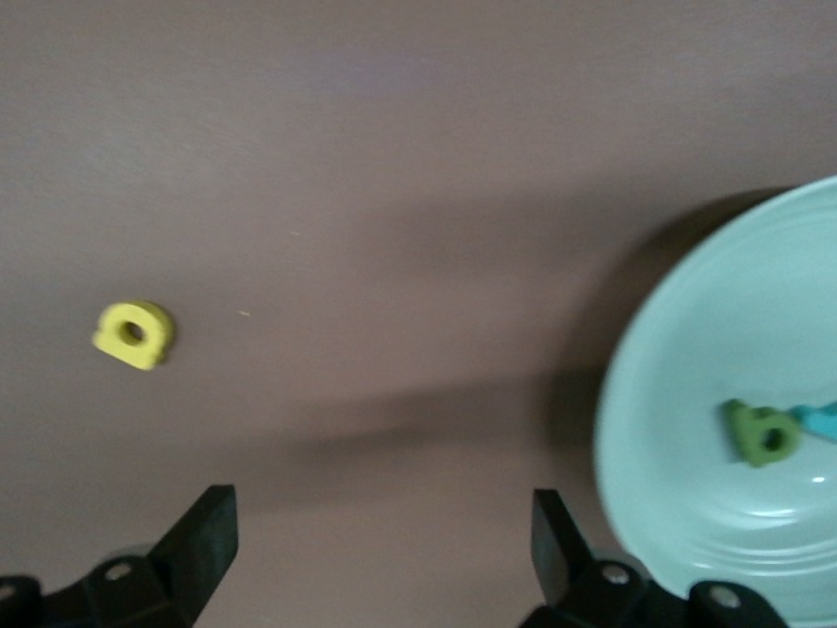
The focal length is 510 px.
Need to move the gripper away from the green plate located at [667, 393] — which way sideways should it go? left
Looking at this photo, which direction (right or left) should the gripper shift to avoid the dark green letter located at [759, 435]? left
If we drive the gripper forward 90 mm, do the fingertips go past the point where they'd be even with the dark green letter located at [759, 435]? Yes
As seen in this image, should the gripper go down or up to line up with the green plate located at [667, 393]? up
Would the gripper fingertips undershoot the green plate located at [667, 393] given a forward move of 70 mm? No
